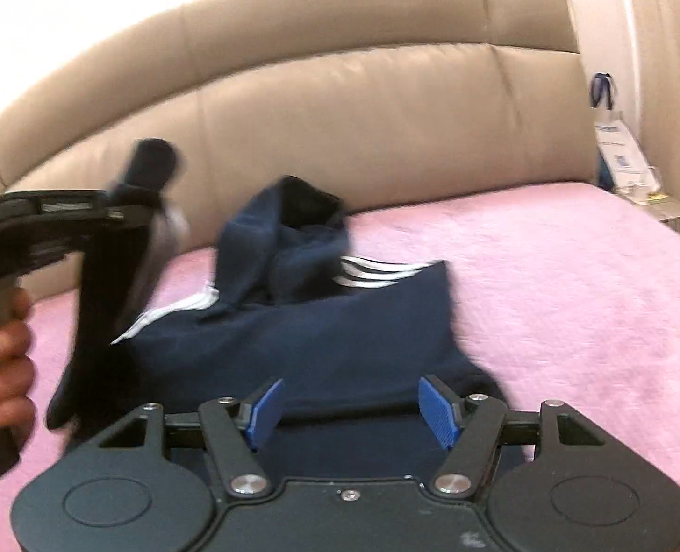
> In the actual world, pixel 135,268 is how far from pixel 217,120?
53.5 centimetres
> What's the distance to pixel 217,120 from the camera position?
61.2 centimetres
> How far from pixel 424,365 is pixel 503,363?
7.6 centimetres
> Pixel 232,214 to pixel 264,212, how far?
12.7 centimetres
> depth check: pixel 424,365 vs pixel 232,214, which is farther
pixel 232,214
> the depth at pixel 503,363?
28.9 centimetres
> Guess how far pixel 606,278 is from the lens.
35.6 centimetres
